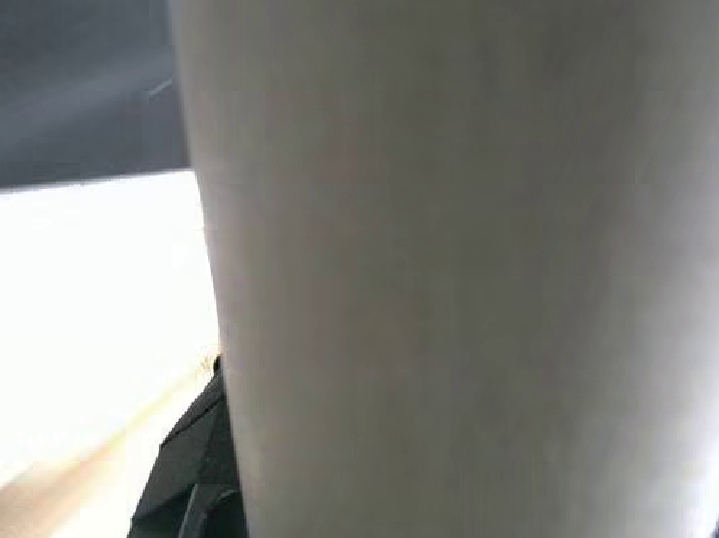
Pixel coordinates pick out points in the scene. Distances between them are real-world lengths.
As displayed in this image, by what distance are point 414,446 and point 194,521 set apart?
26mm

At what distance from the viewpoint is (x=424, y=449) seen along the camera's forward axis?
0.174 ft

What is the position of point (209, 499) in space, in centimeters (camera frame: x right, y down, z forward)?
(-1.6, 2.5, 6.3)

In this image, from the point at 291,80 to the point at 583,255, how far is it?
0.026 meters

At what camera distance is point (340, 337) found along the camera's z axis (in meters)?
0.050

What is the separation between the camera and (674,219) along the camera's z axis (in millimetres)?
44

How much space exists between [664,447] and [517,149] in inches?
1.30

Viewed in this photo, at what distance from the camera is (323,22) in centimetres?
4.0

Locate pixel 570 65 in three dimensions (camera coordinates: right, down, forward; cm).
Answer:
(1.4, -1.4, 3.9)

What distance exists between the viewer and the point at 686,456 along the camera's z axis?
56 mm

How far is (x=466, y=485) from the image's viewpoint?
0.054m

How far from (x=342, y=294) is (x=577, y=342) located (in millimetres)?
19

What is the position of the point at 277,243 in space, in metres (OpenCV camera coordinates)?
(-0.007, -0.002, 0.049)

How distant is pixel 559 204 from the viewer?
0.139 feet

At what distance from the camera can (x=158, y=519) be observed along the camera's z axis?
63 mm

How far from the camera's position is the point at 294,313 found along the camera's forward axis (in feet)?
0.167
